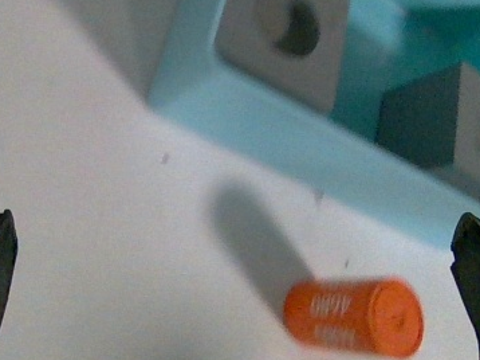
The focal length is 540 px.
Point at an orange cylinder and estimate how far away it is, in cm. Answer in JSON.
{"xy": [373, 316], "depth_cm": 30.0}
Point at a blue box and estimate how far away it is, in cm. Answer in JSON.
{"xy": [439, 0], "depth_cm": 50.2}
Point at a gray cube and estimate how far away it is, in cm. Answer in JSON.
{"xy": [451, 121], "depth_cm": 38.4}
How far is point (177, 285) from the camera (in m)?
0.339
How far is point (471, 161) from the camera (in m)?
0.372
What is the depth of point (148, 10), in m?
0.391
